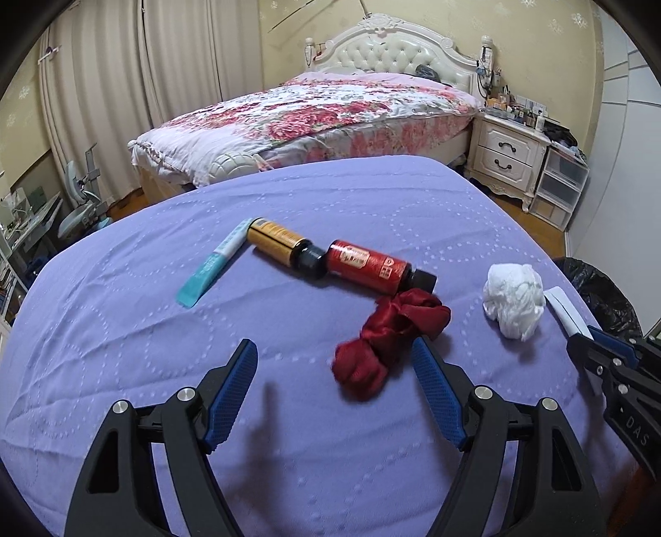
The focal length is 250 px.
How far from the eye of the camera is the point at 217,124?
618mm

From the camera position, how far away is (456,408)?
0.216ft

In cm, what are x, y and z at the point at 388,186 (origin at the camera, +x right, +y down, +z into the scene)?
(5.9, -9.9, 26.0)

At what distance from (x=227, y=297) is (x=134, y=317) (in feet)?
0.29

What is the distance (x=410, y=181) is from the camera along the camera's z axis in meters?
0.27

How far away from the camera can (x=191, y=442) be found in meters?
0.05

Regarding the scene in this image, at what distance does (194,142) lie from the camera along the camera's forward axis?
17.97 inches

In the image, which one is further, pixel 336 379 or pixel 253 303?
pixel 253 303

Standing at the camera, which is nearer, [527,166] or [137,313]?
[137,313]

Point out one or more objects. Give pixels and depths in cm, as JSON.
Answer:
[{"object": "red-labelled bottle", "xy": [372, 264], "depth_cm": 15.3}, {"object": "bed", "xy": [331, 111], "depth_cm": 58.2}, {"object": "table", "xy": [123, 330], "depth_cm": 14.8}, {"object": "bunched red cloth", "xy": [388, 339], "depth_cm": 11.8}, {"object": "yellow-labelled bottle", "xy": [277, 240], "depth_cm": 17.6}, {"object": "small teal tube", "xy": [214, 264], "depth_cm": 18.2}]

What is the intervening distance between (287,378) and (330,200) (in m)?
0.18

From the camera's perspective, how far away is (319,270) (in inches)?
6.60

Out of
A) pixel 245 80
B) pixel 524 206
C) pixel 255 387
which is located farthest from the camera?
pixel 245 80

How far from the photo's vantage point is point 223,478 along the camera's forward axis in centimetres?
8.6

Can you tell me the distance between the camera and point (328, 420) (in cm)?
11.0

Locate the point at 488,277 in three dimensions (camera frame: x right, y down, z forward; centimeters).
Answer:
(9.6, 0.0, 13.6)

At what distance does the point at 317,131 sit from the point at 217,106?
3.934 ft

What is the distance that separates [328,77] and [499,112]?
1.39 m
